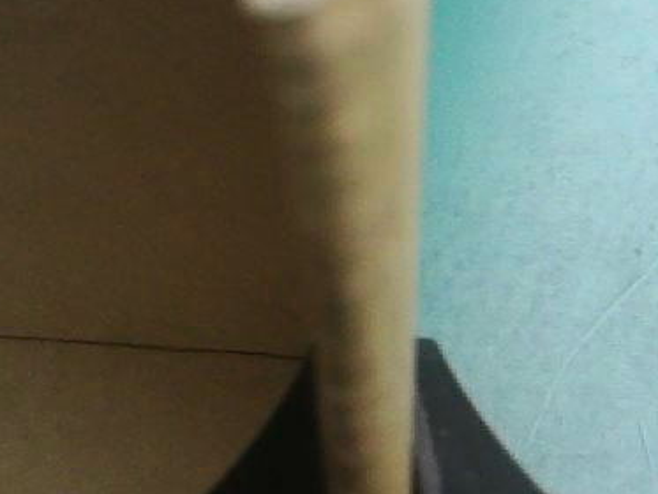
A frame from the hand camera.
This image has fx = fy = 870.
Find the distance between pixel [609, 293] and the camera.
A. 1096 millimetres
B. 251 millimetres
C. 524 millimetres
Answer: B. 251 millimetres
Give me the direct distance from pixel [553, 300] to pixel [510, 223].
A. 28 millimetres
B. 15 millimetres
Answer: A. 28 millimetres
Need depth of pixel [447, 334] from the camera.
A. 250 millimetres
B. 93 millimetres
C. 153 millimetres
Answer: A. 250 millimetres
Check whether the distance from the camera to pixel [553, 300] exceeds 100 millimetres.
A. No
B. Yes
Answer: B. Yes
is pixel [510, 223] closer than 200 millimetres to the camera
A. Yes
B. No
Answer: B. No
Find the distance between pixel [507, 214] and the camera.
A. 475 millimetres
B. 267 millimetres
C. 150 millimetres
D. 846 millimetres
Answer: B. 267 millimetres
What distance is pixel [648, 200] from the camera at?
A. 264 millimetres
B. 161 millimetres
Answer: A. 264 millimetres
